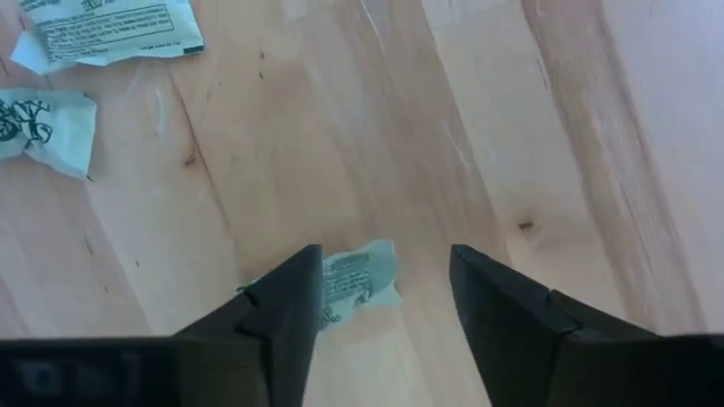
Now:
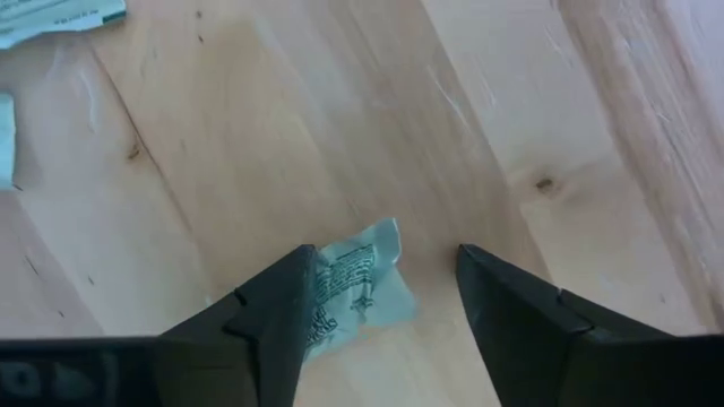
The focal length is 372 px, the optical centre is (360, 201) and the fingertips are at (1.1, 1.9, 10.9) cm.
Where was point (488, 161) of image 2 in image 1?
[483, 199]
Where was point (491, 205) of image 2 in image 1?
[482, 235]
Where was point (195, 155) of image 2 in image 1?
[242, 168]
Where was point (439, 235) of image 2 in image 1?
[436, 255]
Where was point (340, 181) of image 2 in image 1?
[361, 202]
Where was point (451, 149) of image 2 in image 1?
[454, 188]
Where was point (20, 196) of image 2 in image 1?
[90, 186]
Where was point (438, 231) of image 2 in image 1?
[435, 252]
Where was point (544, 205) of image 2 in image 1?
[525, 242]
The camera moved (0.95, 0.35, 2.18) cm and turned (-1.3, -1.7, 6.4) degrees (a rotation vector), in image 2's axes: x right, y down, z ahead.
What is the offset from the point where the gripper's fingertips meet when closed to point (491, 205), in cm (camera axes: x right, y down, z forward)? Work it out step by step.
Match in image 1: (482, 235)
Lens distortion: small
With the camera's turn undone = (482, 235) rotated by (1.3, 1.7, -6.4) degrees = (497, 212)
Shift in y = 212 - 205 = 7 px, too small to triangulate
Estimated depth ≈ 10.1 cm
Right of the camera = (x - centre x) · depth / focal length = (491 - 360) · 10.1 / 372 = 3.6 cm
Down from the camera = (y - centre y) · depth / focal length = (205 - 201) · 10.1 / 372 = 0.1 cm
Offset = (right, down, depth) - fingertips = (3.6, 0.1, 10.1) - (1.1, 1.9, 10.9) = (2.5, -1.8, -0.8) cm
Between the fingers? no
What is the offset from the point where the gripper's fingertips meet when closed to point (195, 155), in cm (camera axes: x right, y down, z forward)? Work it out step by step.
Match in image 1: (242, 168)
Lens distortion: small
With the camera's turn undone = (242, 168) rotated by (1.3, 1.7, -6.4) degrees = (250, 172)
Shift in x = 250 - 195 = 55 px
Pixels from centre = 250 - 360 = -110 px
Depth = (focal length · move right - pixels from centre · move ahead) / shift = (372 · 0.95 - (-110) · 2.18) / 55 = (353.4 - (-239.8)) / 55 = 593.2 / 55 = 10.8 cm
Right of the camera = (x - centre x) · depth / focal length = (195 - 360) · 10.8 / 372 = -4.8 cm
Down from the camera = (y - centre y) · depth / focal length = (155 - 201) · 10.8 / 372 = -1.3 cm
Offset = (right, down, depth) - fingertips = (-4.8, -1.3, 10.8) - (1.1, 1.9, 10.9) = (-5.9, -3.2, -0.1) cm
Between the fingers? no
